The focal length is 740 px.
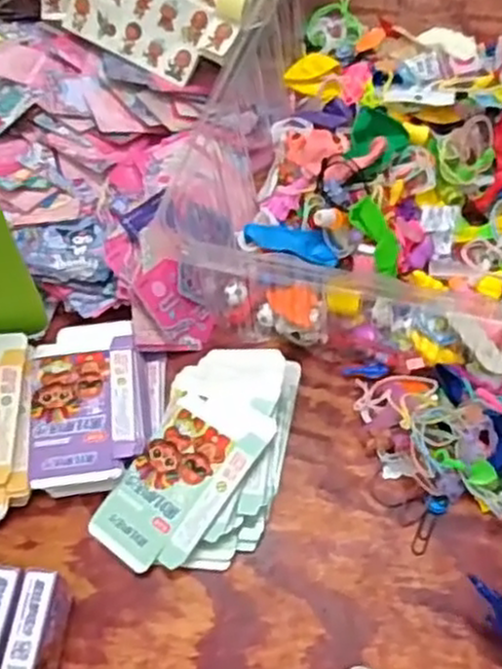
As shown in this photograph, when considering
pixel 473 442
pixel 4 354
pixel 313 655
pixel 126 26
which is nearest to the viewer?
pixel 313 655

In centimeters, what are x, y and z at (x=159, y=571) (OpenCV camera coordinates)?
(-6.8, 17.8, 55.4)

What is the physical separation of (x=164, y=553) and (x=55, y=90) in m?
0.49

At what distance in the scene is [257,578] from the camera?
54.8cm

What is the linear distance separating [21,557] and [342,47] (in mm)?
599

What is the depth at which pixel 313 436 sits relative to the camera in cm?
61.6

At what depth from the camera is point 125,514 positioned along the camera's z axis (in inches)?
22.50

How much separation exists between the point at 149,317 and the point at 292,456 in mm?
172

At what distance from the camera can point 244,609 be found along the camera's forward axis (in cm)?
53.7

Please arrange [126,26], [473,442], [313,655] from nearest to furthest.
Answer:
[313,655], [473,442], [126,26]

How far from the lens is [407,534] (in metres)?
0.56

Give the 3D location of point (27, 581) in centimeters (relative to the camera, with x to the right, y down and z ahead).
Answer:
(-14.7, 16.4, 49.0)

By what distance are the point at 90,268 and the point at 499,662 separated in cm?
46.2

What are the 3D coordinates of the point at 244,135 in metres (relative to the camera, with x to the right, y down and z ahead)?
(-0.006, -0.202, 0.769)

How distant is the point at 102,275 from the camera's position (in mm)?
671

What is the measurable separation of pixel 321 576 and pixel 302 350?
203 millimetres

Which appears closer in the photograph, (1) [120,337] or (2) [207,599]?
(2) [207,599]

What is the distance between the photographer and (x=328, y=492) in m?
0.59

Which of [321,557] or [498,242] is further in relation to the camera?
[498,242]

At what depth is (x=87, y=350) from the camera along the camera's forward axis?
2.097 feet

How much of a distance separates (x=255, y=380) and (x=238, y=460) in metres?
0.07

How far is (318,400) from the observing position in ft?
2.08

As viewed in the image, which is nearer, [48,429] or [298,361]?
[48,429]
